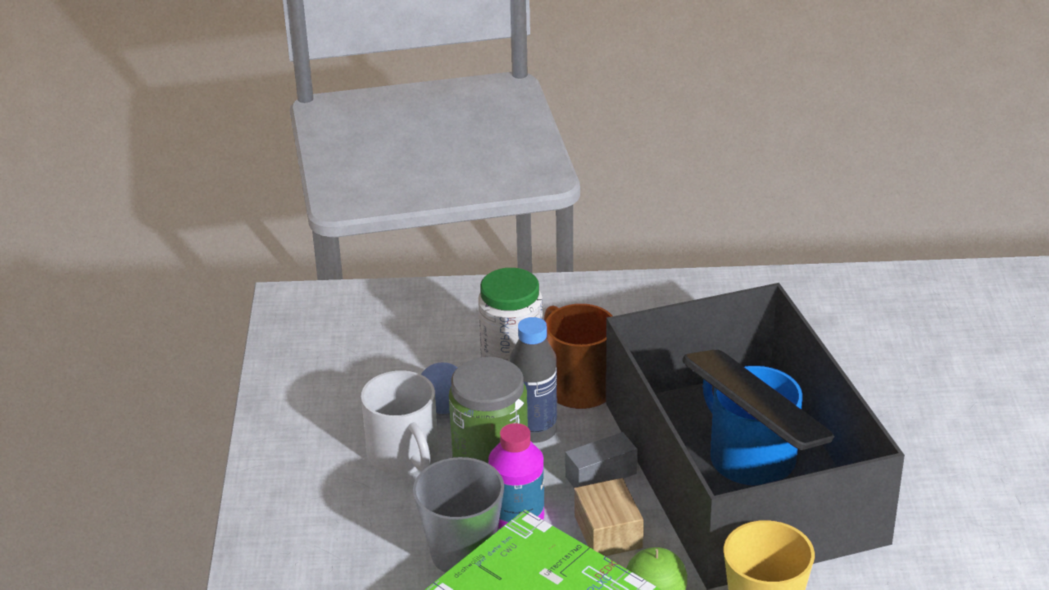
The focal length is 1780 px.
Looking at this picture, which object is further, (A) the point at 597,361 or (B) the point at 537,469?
(A) the point at 597,361

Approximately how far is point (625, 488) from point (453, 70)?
7.979ft

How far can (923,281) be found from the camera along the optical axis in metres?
2.154

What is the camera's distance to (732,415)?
1823mm

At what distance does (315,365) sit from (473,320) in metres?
0.196

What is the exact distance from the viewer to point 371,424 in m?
1.869

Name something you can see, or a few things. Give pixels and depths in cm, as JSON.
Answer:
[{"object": "bottle", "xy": [519, 473], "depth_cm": 177.2}, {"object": "jar", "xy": [484, 405], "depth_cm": 181.4}]

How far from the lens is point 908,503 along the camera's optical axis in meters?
1.842

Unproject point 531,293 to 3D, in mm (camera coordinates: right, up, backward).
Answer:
(8, 1, -1936)

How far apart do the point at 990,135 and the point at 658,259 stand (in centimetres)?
86.1

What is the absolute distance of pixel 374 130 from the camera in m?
3.016

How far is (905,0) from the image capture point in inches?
171.27

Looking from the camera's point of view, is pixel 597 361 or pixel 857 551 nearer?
pixel 857 551

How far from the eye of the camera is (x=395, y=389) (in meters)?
1.922

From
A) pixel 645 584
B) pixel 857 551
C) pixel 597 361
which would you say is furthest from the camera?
pixel 597 361

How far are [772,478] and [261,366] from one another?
600mm

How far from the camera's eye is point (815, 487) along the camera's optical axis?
67.41 inches

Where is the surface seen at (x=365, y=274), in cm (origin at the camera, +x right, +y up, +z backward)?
(-30.8, 3.9, -347.0)
